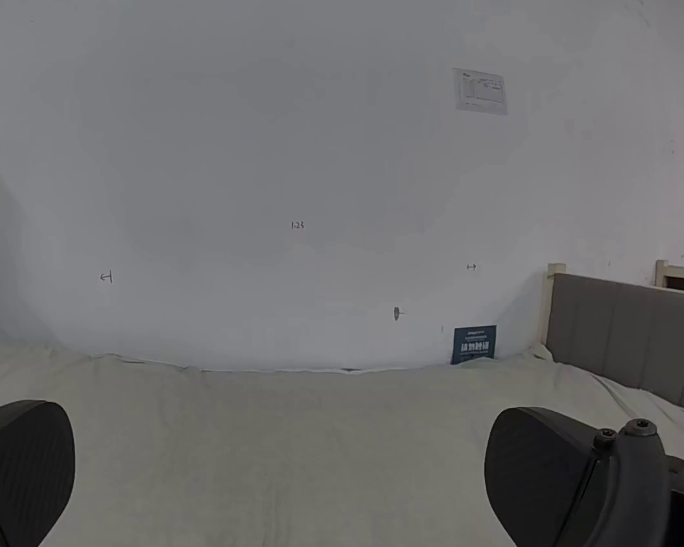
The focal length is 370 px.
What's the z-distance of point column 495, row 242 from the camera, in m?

1.272 m.

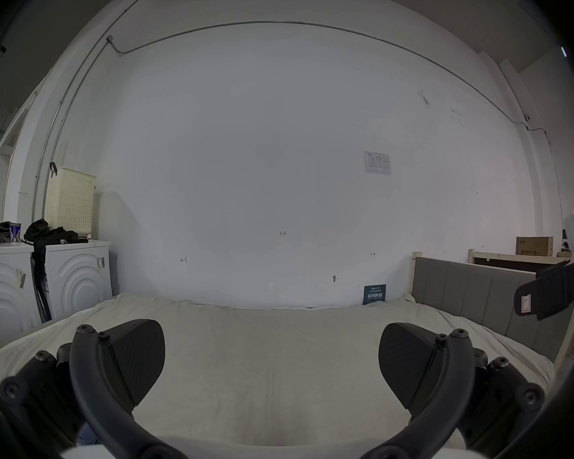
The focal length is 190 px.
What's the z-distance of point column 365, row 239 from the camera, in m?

1.214 m.

